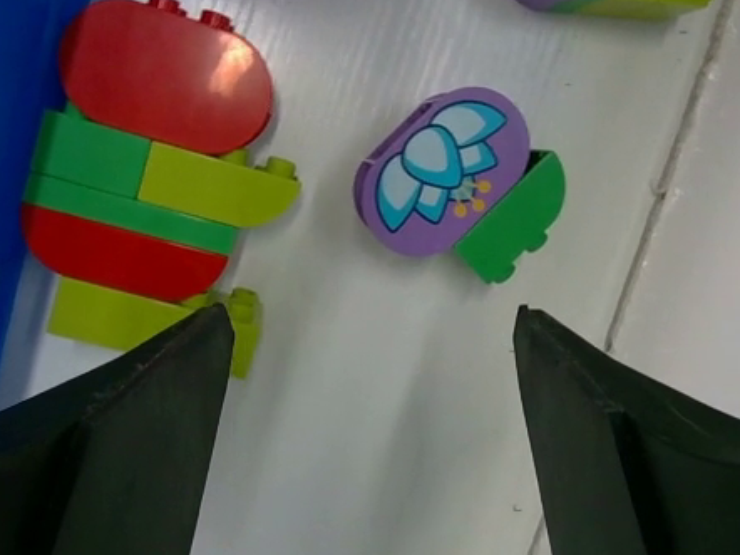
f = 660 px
The red round-topped plastic brick at (164, 76): how long?
[A] 1 centimetre [B] 6 centimetres [C] 4 centimetres [D] 2 centimetres
Answer: B
What does the red round-topped plastic brick at (164, 76) measure across (centimetres)? A rough figure will do.
Answer: 4 centimetres
How much distance separates the camera from the green brick at (52, 193)?
[A] 181 centimetres [B] 87 centimetres [C] 20 centimetres [D] 41 centimetres
Answer: C
How distant is the green brick at (52, 193) from the red round-topped plastic brick at (164, 76)?
[A] 3 centimetres [B] 5 centimetres
Answer: B
